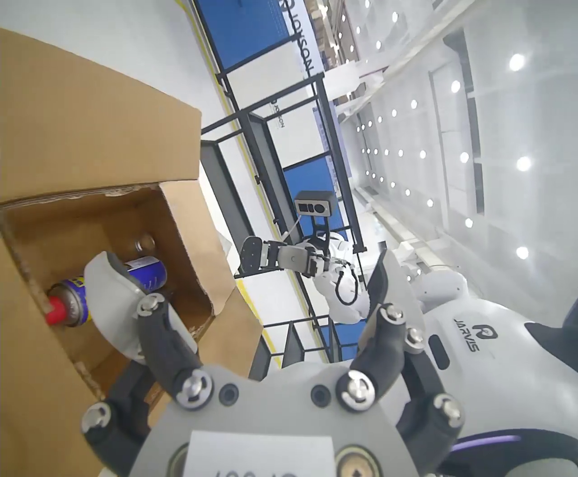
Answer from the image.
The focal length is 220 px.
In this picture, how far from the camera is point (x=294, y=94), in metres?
The depth is 2.667 m.
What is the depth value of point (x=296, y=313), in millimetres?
About 3214 mm.
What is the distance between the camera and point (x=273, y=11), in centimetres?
The depth is 233.3 cm.
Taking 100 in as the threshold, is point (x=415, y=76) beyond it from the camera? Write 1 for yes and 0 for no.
1
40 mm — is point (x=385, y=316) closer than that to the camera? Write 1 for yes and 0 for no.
0
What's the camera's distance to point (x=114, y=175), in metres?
Looks like 0.235 m.
